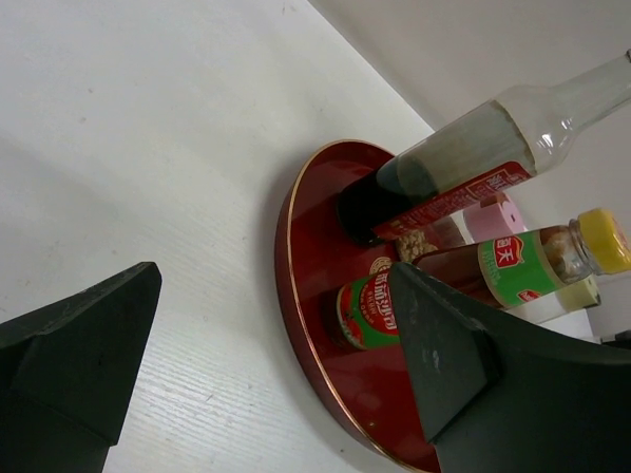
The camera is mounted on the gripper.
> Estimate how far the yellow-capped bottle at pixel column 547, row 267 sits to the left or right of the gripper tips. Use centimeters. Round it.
right by 14 centimeters
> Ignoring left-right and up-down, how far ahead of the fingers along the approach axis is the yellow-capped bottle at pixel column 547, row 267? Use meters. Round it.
about 0.04 meters
